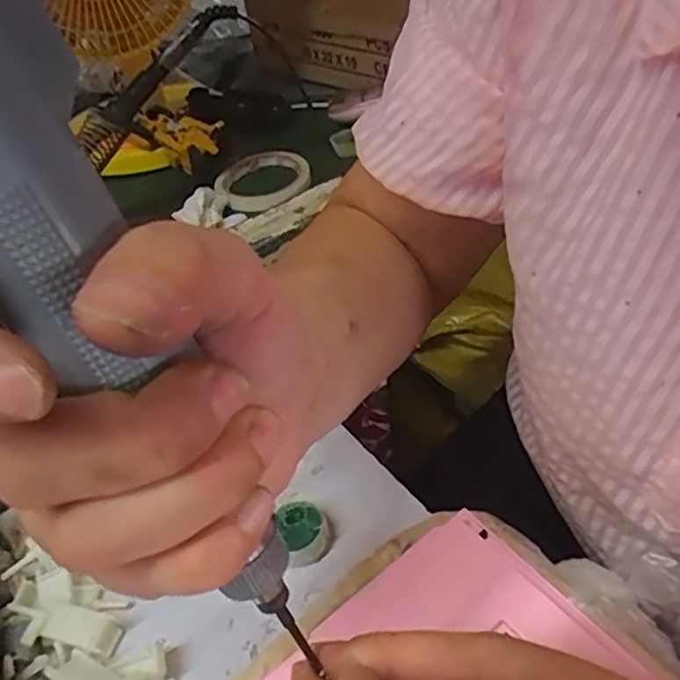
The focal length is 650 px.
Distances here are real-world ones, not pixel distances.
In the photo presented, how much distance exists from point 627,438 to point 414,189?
0.488ft

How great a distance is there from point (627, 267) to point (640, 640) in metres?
0.159

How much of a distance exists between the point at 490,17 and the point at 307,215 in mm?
338

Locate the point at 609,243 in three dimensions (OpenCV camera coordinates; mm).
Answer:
(100, -36, 243)

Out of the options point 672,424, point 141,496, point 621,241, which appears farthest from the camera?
point 672,424

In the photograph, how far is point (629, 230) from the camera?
0.236m

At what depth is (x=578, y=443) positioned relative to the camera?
30.2cm

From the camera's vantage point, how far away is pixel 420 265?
363 mm

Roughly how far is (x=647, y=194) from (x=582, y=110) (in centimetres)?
4.1

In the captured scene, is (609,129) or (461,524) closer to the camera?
(609,129)

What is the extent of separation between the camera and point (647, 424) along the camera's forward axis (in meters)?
0.270

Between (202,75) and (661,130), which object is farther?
(202,75)

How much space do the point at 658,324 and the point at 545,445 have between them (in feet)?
0.338

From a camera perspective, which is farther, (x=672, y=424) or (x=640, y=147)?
(x=672, y=424)

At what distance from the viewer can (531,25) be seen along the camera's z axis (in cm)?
23.9

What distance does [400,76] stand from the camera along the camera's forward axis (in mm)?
309

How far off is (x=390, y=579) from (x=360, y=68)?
0.637m

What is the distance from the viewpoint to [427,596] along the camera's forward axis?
28.1 centimetres

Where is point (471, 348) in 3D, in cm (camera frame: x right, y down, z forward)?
(14.2, 0.9, 70.6)

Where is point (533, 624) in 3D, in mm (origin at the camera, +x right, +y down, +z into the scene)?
(79, 117, 268)

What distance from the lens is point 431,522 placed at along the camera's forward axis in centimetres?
31.9

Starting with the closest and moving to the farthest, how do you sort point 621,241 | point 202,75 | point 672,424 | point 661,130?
point 661,130 < point 621,241 < point 672,424 < point 202,75

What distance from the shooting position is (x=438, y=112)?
0.973ft
